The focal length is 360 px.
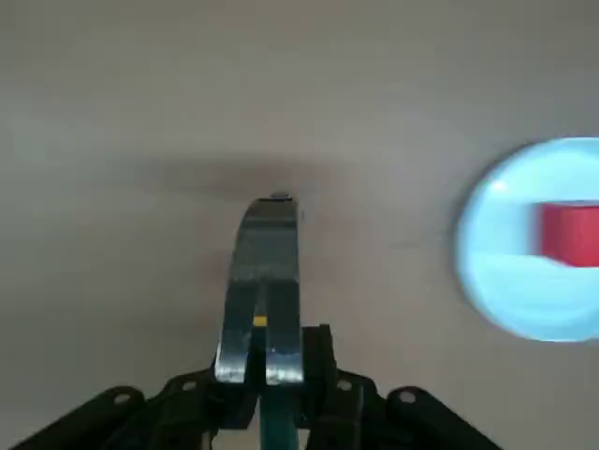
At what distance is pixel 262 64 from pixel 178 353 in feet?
0.975

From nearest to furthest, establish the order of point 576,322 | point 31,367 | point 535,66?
1. point 535,66
2. point 576,322
3. point 31,367

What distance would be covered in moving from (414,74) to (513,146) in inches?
4.41

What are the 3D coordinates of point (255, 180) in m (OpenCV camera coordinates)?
(-0.044, -0.046, 0.342)

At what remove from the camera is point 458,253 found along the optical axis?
34.4 cm

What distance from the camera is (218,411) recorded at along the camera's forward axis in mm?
106

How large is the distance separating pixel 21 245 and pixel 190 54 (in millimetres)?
256

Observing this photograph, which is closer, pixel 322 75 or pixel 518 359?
pixel 322 75

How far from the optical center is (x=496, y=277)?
34.1cm

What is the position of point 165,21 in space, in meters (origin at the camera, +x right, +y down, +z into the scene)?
(-0.124, -0.187, 0.324)

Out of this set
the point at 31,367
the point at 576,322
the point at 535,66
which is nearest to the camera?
the point at 535,66

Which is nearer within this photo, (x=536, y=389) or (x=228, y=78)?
(x=228, y=78)

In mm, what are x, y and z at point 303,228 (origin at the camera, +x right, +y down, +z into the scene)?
(1, -1, 347)

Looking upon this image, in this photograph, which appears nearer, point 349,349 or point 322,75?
point 322,75

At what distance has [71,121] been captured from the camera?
0.342 meters

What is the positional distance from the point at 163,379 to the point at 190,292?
4.03 inches

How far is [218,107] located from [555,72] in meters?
0.302

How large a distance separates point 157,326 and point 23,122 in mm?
236

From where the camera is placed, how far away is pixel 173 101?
33.4cm

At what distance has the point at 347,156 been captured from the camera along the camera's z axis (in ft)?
1.100

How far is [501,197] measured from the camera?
0.332m

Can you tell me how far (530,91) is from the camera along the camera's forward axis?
320mm

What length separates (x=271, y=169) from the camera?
340 mm
